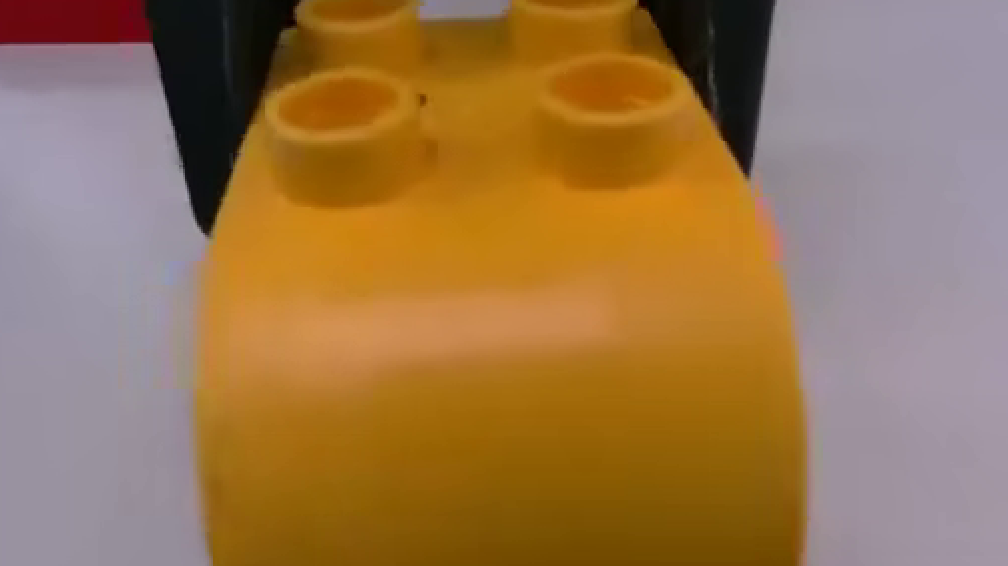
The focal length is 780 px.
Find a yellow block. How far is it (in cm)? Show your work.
Position in the image: (503, 397)
Edges: (200, 342), (784, 296)
Span in the image = √((784 - 200)² + (342 - 296)²) = 586 px
Actual span ≈ 3.4 cm
Distance = focal length × actual span / span in the image = 780 × 3.4 / 586 = 4.5 cm
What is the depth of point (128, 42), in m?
0.21
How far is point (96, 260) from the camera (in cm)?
15.8
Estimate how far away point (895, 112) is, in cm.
17.8
